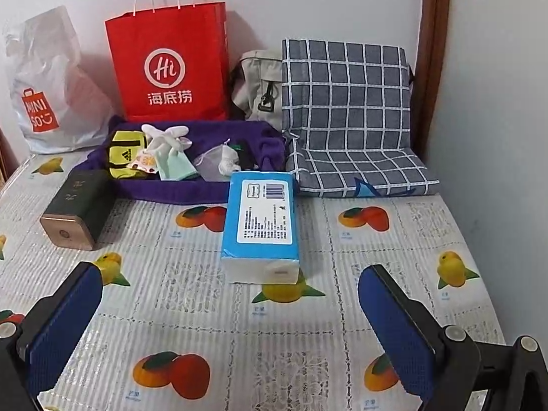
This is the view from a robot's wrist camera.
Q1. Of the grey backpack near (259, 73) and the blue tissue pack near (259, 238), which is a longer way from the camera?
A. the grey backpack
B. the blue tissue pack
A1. A

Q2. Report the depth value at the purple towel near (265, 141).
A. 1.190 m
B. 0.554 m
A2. B

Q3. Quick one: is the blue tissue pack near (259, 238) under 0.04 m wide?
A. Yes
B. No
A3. B

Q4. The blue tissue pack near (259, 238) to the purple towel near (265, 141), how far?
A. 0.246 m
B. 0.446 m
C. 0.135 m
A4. A

